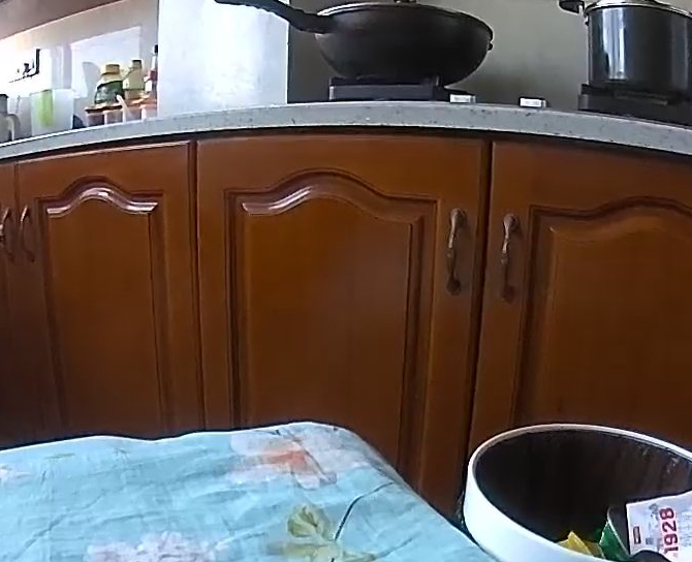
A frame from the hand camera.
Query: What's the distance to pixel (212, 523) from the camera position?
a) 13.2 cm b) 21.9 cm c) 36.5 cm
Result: c) 36.5 cm
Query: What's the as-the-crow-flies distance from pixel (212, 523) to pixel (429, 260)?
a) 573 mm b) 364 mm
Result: a) 573 mm
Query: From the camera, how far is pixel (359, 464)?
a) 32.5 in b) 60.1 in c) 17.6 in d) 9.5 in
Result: c) 17.6 in
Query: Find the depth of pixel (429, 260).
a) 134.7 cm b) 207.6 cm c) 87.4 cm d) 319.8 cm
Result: c) 87.4 cm
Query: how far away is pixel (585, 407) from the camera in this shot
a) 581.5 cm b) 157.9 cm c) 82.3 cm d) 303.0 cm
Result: c) 82.3 cm
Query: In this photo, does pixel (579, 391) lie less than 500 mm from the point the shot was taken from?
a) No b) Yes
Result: a) No
